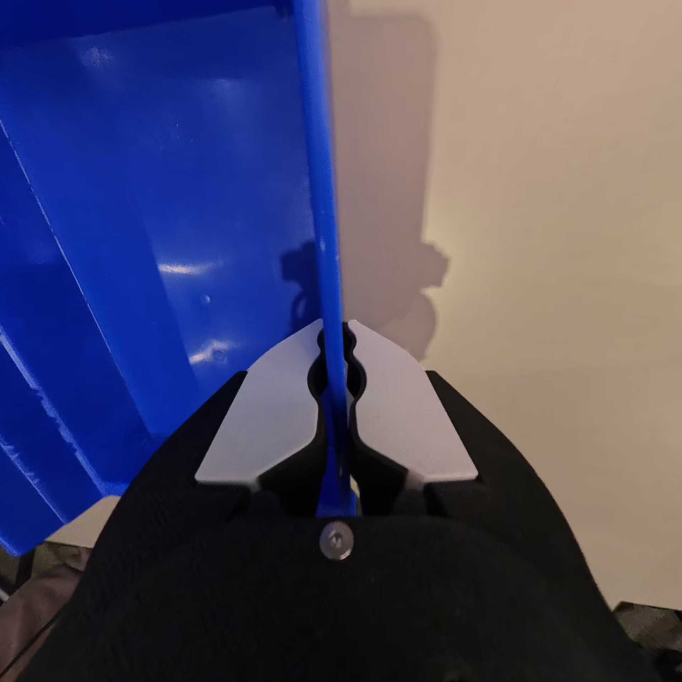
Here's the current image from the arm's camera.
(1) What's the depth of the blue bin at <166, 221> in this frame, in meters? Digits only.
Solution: 0.170
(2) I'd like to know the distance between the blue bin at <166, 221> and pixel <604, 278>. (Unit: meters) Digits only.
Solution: 0.250
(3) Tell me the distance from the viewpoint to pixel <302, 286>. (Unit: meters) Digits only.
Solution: 0.175
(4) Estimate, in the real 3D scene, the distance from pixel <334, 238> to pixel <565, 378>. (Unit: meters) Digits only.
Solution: 0.189
